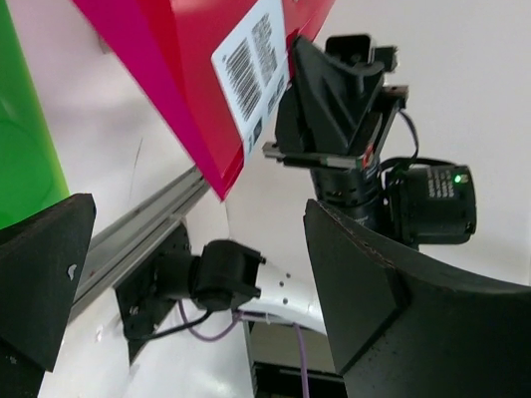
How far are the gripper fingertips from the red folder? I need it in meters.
0.074
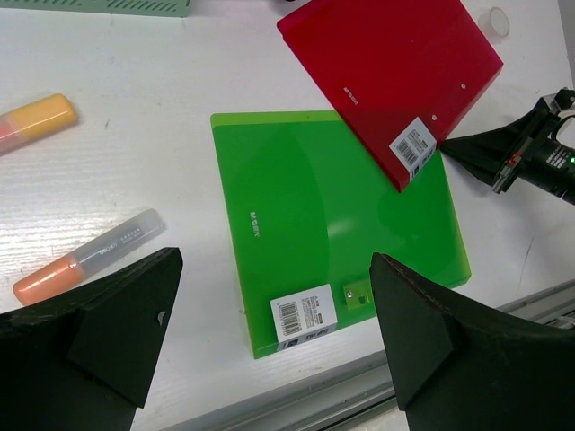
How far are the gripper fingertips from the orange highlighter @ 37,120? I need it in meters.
0.245
